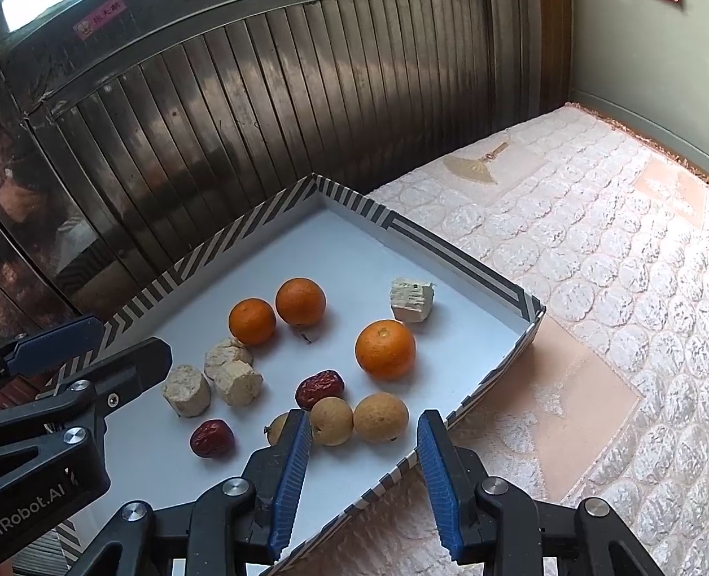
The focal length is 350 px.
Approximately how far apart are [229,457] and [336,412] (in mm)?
77

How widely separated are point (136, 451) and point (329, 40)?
17.18 inches

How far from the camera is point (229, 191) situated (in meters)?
0.359

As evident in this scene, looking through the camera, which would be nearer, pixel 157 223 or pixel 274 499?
pixel 274 499

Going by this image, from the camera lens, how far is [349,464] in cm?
17.0

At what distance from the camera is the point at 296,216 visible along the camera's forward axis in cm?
31.1

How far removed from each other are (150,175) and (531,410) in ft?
1.217

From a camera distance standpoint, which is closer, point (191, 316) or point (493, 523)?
point (493, 523)

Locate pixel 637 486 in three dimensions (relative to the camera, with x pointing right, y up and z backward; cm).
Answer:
(16.3, -10.5, -12.3)

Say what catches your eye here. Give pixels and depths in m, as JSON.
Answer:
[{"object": "quilted mattress", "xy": [608, 326], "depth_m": 0.194}, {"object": "longans", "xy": [381, 416], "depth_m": 0.164}]

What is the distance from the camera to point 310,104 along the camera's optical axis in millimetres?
359

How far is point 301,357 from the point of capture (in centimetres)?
22.0

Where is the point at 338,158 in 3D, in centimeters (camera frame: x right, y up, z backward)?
(-2.0, 16.9, -42.8)

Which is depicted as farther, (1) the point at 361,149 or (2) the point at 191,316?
(1) the point at 361,149

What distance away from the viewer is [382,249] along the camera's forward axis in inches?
10.71

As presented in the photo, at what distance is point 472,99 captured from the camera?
1.672 feet

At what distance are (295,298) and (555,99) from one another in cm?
70.8

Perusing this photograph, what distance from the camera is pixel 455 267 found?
8.72 inches
